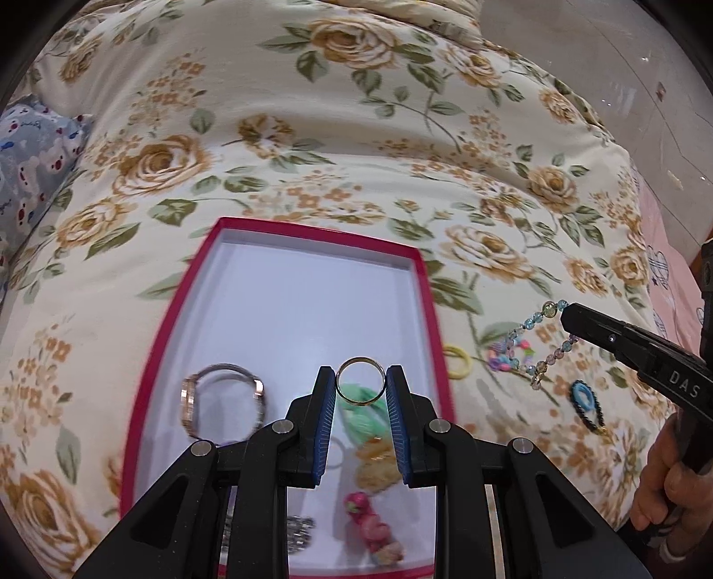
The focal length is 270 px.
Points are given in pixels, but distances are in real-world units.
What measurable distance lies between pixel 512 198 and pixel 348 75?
16.69 inches

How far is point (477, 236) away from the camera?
37.9 cm

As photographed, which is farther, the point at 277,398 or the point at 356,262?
the point at 356,262

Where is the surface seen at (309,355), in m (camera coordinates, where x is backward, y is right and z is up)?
(-0.208, -0.040, -0.039)

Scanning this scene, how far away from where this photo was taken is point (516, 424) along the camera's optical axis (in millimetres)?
200

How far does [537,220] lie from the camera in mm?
499

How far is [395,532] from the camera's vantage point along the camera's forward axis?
0.443 feet

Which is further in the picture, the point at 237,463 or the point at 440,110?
the point at 440,110

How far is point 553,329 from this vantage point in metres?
0.294

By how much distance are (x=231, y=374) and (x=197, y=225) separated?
0.712ft

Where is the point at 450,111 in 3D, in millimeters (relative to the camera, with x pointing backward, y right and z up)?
(-432, 181, 390)

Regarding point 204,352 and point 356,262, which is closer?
point 204,352

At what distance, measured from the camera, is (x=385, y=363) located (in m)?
0.219

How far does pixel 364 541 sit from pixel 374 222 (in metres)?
0.342

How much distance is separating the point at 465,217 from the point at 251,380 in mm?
394

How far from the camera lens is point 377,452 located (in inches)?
5.97

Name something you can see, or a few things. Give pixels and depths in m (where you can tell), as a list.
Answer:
- thin gold ring (360,385)
- floral quilt (312,112): 0.379 m
- yellow hair tie (458,362)
- blue-and-black hair tie (588,403)
- rose-gold bangle (223,401)
- clear-bead bracelet (542,343)

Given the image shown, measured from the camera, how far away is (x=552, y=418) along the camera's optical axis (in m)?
0.208
